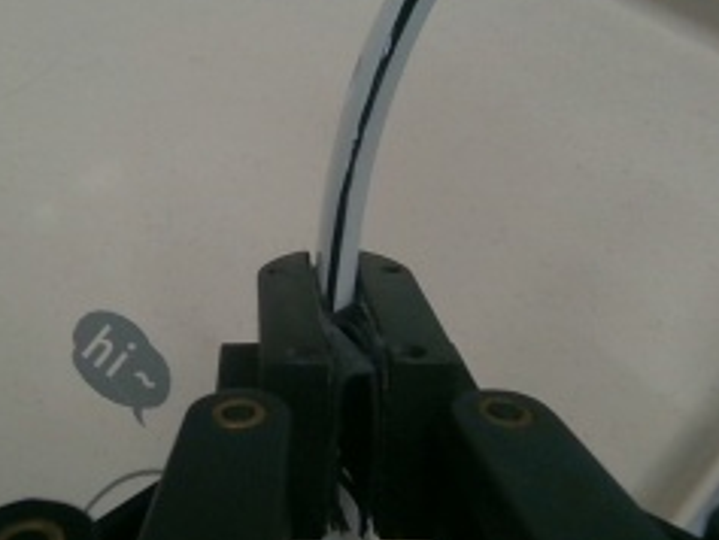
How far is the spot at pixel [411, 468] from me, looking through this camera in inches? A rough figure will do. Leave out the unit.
3

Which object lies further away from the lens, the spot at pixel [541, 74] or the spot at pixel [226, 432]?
spot at pixel [541, 74]

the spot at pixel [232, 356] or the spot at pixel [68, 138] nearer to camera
spot at pixel [232, 356]

